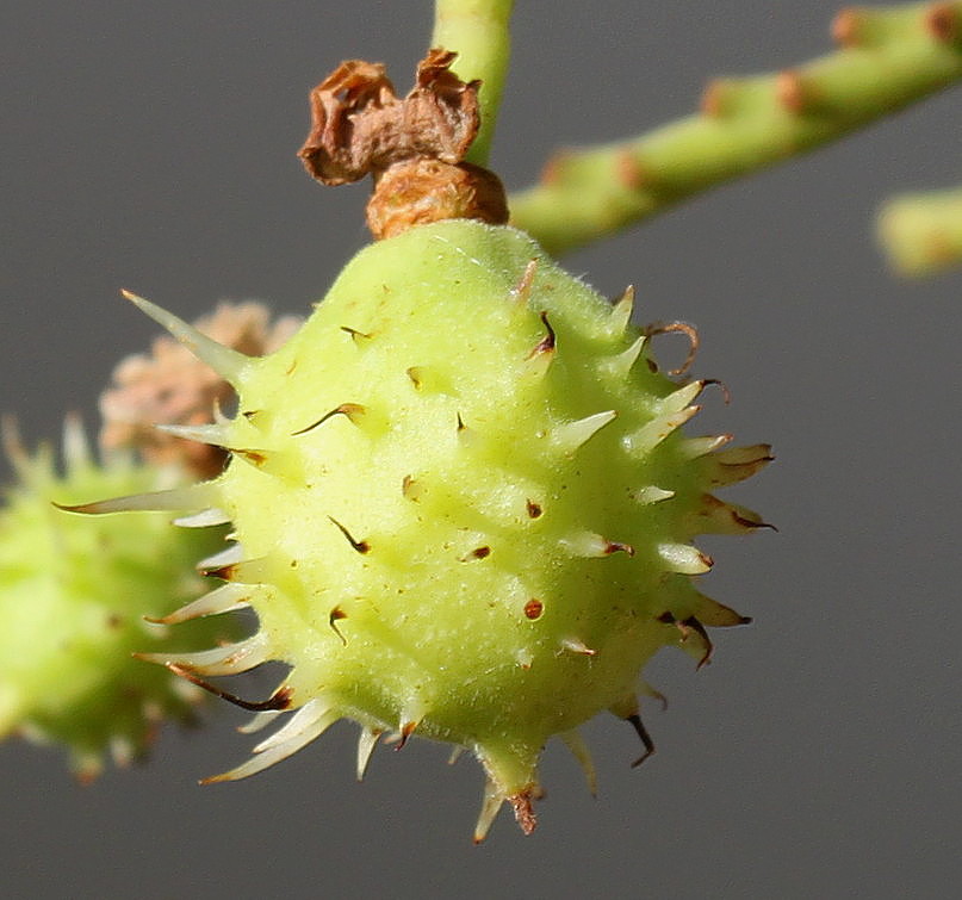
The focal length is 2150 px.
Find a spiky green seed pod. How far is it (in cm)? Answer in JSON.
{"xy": [465, 507], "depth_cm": 9.2}
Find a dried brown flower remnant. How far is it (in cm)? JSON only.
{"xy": [403, 144], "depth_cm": 10.6}
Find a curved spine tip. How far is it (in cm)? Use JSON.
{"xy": [149, 501], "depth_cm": 9.9}
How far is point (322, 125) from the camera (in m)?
0.107
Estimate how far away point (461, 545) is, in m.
0.092
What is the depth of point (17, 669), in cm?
13.7
